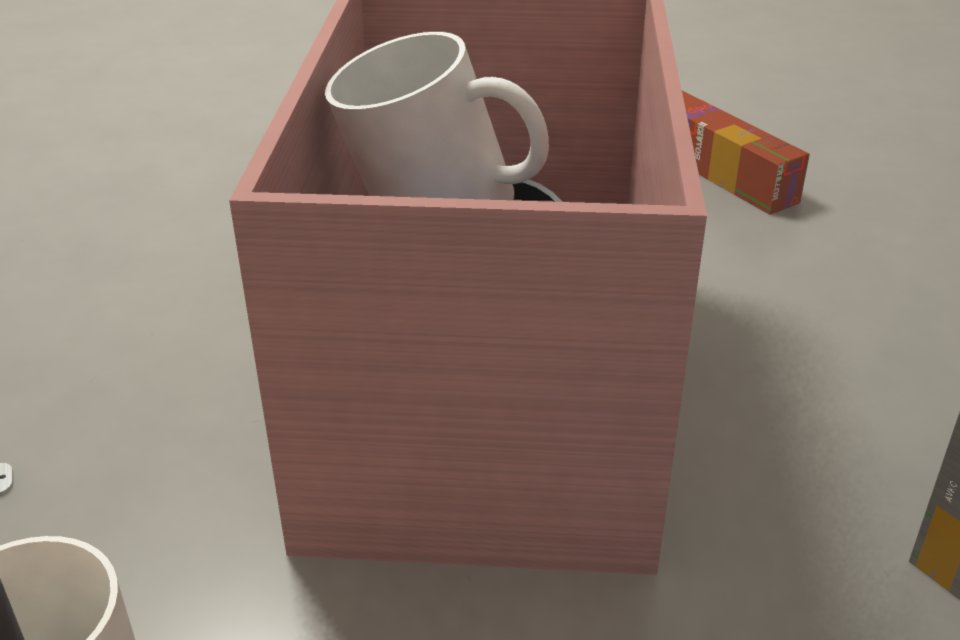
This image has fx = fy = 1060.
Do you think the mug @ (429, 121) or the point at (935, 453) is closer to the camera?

The mug @ (429, 121).

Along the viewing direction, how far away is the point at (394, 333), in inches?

19.0 inches.

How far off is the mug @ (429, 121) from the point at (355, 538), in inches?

8.8 inches.

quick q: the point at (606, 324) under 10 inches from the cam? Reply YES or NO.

NO.

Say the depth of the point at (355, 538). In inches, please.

22.2 inches.

